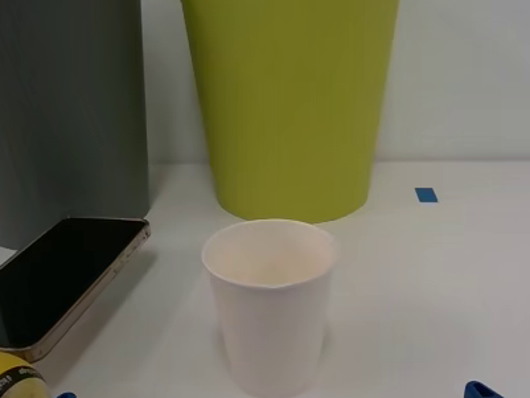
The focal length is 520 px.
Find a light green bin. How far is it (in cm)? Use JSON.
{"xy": [291, 73], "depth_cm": 40.2}
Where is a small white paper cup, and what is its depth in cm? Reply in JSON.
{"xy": [272, 304], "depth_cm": 24.5}
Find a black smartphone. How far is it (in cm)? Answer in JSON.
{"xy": [49, 280], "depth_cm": 32.7}
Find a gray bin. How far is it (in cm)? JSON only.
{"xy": [49, 94], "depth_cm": 38.0}
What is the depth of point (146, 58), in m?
0.577
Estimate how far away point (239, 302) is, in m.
0.248
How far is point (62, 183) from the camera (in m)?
0.419
